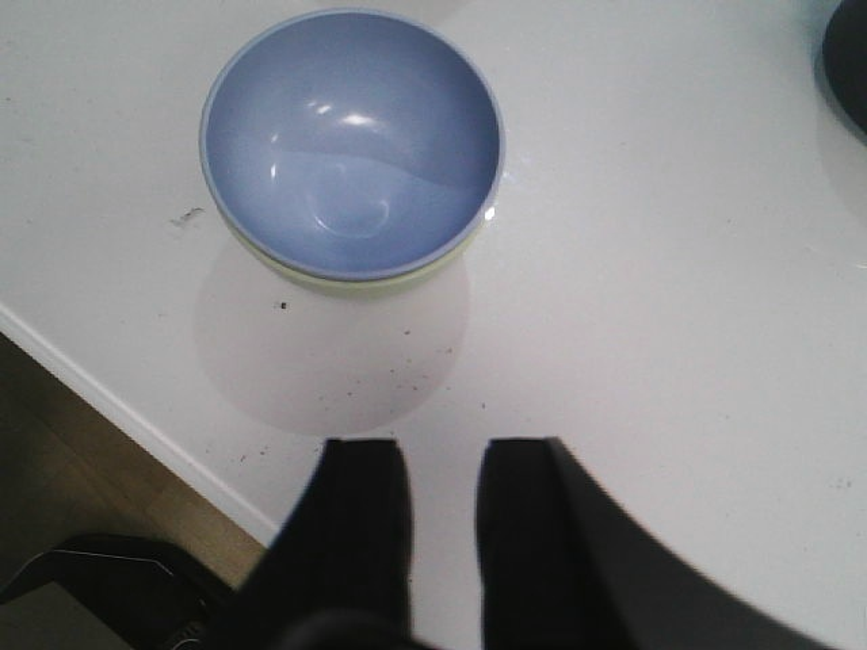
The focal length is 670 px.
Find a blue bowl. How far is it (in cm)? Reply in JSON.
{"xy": [350, 138], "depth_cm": 35.5}
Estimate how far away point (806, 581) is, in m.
0.30
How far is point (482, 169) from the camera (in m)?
0.32
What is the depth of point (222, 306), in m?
0.34
